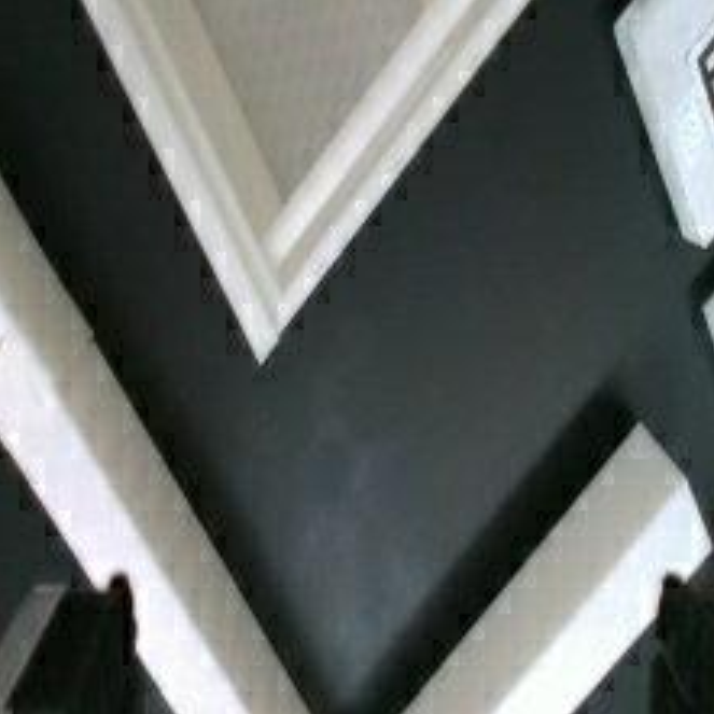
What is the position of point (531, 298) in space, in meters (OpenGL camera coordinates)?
(0.067, 0.013, -0.195)

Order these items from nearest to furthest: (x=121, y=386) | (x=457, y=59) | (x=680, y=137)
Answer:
(x=457, y=59) → (x=680, y=137) → (x=121, y=386)

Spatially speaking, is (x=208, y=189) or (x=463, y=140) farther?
(x=463, y=140)

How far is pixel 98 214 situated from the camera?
0.611 ft

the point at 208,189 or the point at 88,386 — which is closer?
the point at 208,189

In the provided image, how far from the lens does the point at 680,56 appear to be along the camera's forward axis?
0.558 ft

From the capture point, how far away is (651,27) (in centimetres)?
16.9

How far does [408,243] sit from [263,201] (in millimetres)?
59

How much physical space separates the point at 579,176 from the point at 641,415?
0.062 m

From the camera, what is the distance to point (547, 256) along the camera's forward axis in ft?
0.633

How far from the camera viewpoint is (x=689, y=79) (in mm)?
171

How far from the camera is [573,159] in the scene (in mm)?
187

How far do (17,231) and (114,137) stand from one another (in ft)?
0.121

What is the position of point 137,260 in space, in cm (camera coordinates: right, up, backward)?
(-8.1, 2.0, -18.9)

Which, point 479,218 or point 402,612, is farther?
point 402,612

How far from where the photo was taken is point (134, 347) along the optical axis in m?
0.195

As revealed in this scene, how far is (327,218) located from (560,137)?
10.0cm

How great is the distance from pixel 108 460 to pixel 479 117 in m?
0.147

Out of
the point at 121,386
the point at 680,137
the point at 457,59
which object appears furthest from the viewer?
the point at 121,386

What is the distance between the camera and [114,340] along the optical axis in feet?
0.639

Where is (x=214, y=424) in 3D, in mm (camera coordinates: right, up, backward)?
(-56, -15, -201)

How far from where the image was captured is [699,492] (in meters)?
0.211

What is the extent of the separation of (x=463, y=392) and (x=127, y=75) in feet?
0.437
